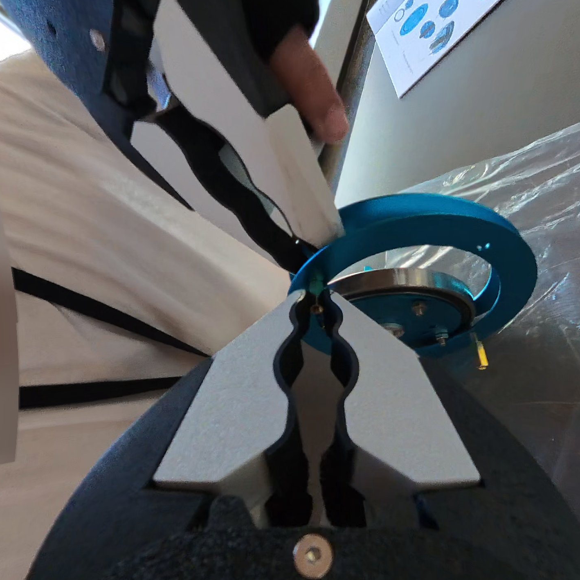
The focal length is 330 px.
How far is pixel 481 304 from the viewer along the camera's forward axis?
165 millimetres

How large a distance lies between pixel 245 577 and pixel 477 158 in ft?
0.98

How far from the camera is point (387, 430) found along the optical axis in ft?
0.23

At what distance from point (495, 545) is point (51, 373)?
28.0 cm

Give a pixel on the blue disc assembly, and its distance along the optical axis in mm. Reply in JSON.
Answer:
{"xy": [517, 259], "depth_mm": 136}

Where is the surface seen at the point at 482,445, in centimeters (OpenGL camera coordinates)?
(4.1, -3.3, -6.3)

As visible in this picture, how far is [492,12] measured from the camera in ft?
1.09

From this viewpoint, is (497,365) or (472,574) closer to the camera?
(472,574)

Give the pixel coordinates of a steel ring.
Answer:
(403, 282)

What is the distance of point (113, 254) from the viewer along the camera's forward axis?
0.967 ft

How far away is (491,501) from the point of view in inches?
2.07

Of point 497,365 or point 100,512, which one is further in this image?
point 497,365

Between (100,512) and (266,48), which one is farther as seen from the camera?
(266,48)

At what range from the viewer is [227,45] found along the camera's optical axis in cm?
10.8

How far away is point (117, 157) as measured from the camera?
0.35 meters

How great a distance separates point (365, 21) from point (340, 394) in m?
3.55

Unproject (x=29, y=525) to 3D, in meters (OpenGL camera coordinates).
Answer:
(-0.158, -0.145, -0.200)

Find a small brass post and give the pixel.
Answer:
(315, 309)

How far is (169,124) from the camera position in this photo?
0.14 m

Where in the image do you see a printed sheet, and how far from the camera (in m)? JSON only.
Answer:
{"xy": [458, 0], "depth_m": 0.383}

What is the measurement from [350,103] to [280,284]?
2374mm
